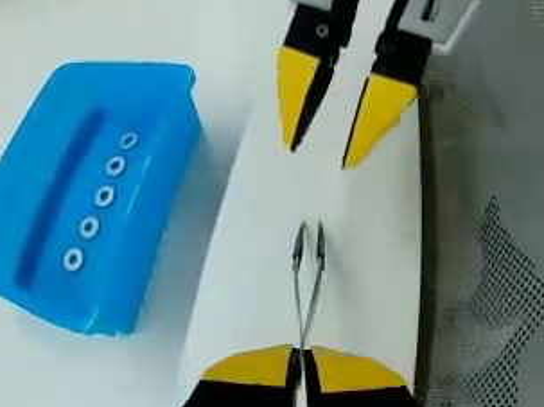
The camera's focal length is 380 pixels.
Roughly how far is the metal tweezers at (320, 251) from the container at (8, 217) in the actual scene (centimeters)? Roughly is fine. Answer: 21 cm.
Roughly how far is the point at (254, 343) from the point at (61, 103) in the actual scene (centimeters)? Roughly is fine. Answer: 21 cm.
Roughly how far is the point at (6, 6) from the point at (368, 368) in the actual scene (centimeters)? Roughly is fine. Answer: 65 cm.
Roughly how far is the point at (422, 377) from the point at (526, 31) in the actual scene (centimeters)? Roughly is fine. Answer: 24 cm.
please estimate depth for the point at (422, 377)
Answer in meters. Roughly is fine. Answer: 0.19 m.
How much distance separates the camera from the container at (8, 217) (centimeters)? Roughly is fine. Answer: 21 cm.
